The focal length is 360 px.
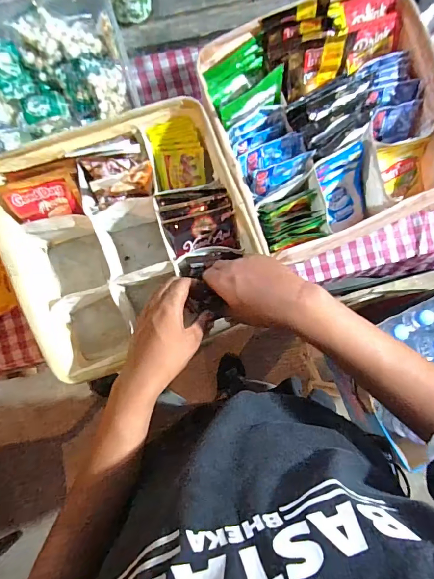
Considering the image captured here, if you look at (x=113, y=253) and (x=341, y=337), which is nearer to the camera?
(x=341, y=337)

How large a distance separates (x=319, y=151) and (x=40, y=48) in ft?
1.25

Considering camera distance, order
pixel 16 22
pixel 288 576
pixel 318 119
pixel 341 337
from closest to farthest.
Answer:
pixel 288 576, pixel 341 337, pixel 318 119, pixel 16 22

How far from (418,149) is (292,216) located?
188 millimetres

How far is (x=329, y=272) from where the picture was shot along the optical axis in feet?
1.76

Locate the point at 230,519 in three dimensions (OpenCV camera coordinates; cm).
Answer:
(1.0, 15.8, 23.6)

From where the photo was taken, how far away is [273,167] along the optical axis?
1.436 ft

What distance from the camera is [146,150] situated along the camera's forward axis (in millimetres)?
476

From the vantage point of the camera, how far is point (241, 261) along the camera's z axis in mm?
395

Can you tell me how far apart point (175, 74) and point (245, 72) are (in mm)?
139

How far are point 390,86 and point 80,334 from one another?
1.761 feet

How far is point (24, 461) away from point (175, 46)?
136.5 cm

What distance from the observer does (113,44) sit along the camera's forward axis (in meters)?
0.50

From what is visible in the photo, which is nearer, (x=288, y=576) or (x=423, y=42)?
(x=288, y=576)

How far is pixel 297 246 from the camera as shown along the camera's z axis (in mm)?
454

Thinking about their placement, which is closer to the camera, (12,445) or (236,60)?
(236,60)

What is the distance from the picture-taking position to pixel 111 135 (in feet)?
1.50

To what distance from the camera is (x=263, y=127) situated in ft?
1.56

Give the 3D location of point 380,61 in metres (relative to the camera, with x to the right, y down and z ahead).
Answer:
(0.208, -0.288, 0.463)

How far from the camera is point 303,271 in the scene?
1.755ft

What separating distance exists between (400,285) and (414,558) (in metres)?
1.32

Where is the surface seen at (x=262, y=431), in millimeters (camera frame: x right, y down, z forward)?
(46, 146, 356)

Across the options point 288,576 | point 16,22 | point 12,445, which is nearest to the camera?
point 288,576
